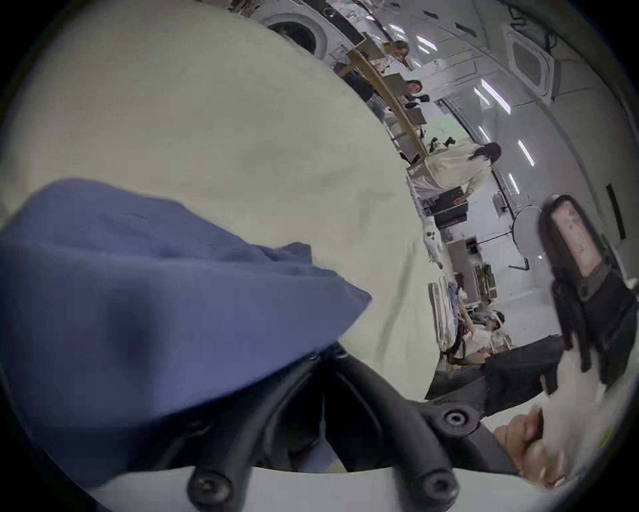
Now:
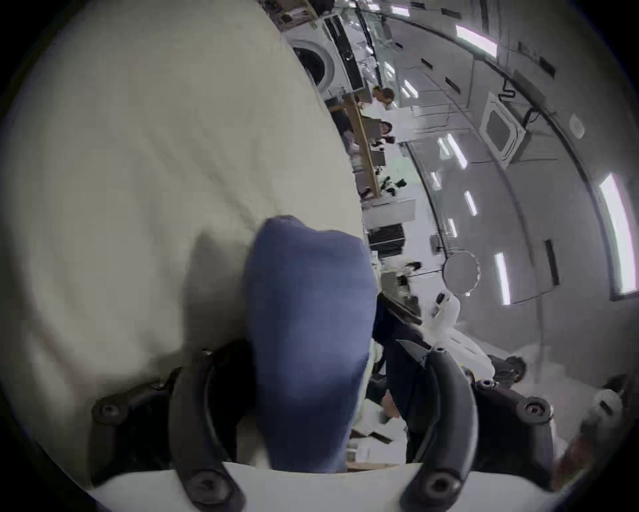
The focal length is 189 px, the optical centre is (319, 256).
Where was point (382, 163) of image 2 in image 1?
[422, 121]
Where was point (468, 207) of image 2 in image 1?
[524, 158]
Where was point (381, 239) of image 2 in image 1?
[443, 206]
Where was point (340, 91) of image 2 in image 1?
[342, 50]
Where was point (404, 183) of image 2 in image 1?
[453, 141]
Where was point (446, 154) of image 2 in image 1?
[486, 103]
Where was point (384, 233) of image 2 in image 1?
[445, 199]
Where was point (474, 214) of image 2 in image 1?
[532, 165]
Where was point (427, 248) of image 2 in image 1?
[492, 210]
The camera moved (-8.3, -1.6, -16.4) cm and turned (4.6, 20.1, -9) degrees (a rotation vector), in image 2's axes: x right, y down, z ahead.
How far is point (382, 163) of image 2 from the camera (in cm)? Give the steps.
Match in image 1: (422, 121)
Lens distortion: too large to triangulate
Estimated depth ≈ 221.7 cm
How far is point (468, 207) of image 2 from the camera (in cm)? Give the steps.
Match in image 1: (524, 158)
Lens distortion: too large to triangulate
Estimated depth ≈ 472.7 cm
